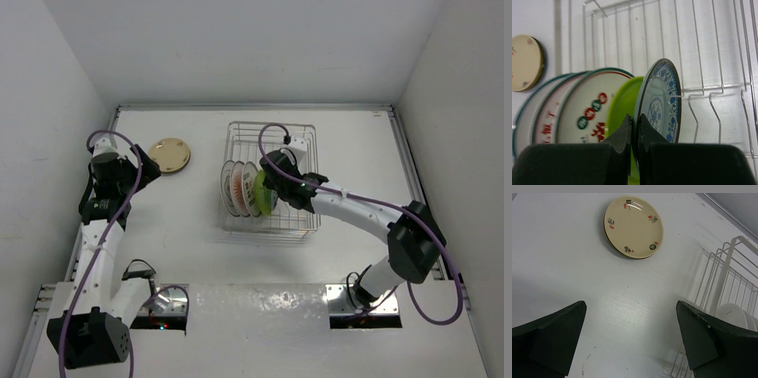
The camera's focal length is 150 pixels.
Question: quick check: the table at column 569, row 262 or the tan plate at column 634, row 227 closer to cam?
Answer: the table

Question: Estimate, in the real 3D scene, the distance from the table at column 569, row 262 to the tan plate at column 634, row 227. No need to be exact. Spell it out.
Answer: seventeen centimetres

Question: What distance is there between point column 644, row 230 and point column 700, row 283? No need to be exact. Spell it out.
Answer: twenty-two centimetres

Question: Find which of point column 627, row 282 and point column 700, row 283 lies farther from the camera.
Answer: point column 700, row 283

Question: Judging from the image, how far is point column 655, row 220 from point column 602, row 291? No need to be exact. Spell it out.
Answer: twenty-two centimetres

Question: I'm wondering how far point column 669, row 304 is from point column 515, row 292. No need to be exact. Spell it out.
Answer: thirty-three centimetres

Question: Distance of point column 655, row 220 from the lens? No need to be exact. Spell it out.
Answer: thirty-eight centimetres

